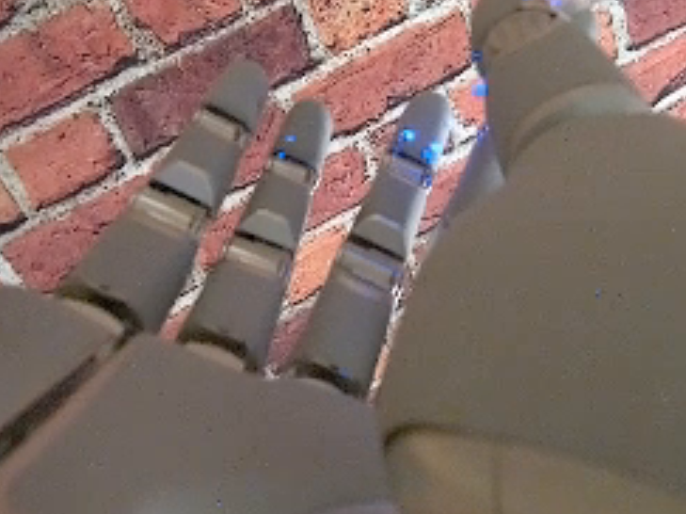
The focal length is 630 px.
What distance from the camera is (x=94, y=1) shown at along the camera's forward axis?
523 millimetres

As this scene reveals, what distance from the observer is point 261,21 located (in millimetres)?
554

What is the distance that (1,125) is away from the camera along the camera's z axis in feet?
1.79

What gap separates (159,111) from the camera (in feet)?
1.86

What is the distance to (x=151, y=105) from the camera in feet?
1.85

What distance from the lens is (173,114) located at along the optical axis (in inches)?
22.45
